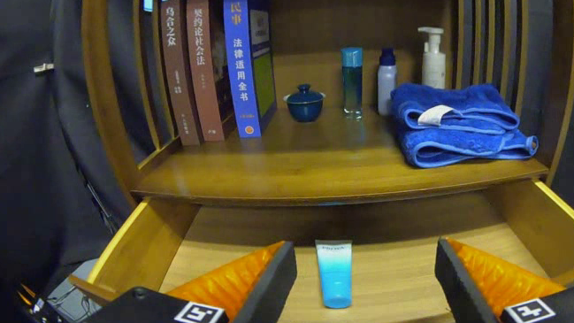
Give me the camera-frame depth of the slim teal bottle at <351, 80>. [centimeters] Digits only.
47.2
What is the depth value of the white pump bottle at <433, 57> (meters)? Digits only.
0.430
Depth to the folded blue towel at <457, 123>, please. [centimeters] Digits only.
29.6
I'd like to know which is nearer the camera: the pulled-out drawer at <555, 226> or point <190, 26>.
pulled-out drawer at <555, 226>
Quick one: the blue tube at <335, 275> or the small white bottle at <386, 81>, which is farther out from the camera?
small white bottle
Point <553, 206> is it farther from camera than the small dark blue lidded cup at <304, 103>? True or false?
False
